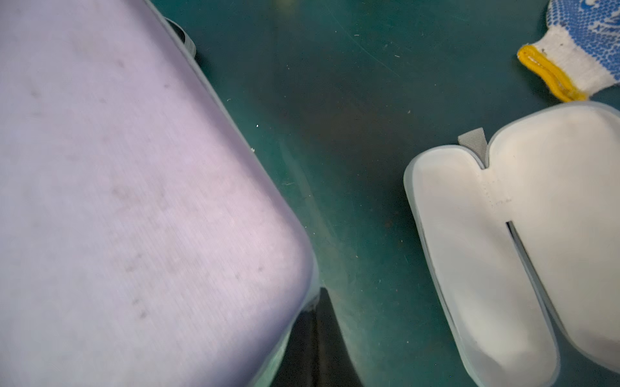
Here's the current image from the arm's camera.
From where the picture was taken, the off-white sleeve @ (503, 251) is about 18.3 centimeters away.
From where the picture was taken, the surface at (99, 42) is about 8.0 centimeters away.
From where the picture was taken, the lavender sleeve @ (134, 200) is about 7.1 centimeters away.
